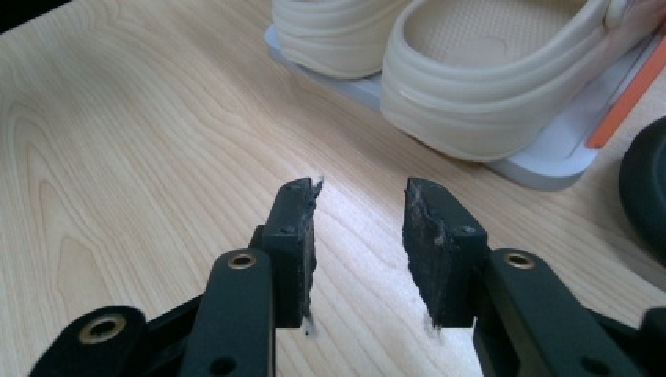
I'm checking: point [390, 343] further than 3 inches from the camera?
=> Yes
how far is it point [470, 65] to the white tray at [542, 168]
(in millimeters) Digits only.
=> 63
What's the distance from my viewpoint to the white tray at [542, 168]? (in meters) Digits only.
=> 0.168
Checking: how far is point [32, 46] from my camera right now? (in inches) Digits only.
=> 13.4
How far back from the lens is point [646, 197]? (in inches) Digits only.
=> 5.7
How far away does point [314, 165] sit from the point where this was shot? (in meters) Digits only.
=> 0.205
